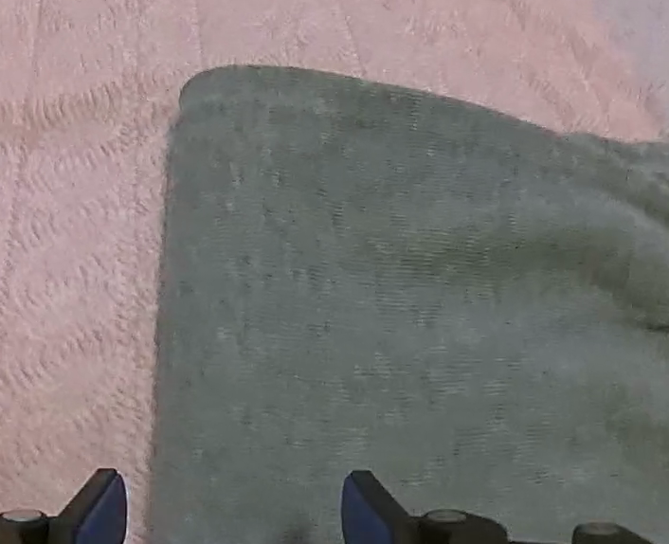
What's the z-distance of the point at (491, 198) from the camera?
A: 601 millimetres B: 267 millimetres C: 400 millimetres
B
For my depth test, please say which of the point at (263, 69) and the point at (626, 9) is the farther object.
A: the point at (626, 9) B: the point at (263, 69)
A
The point at (474, 159) — depth?
A: 273 millimetres B: 162 millimetres
A
Depth of the point at (259, 363) from the viewer?
A: 117 millimetres B: 220 millimetres
B
Find the depth of the point at (284, 243).
A: 237 millimetres B: 152 millimetres
A
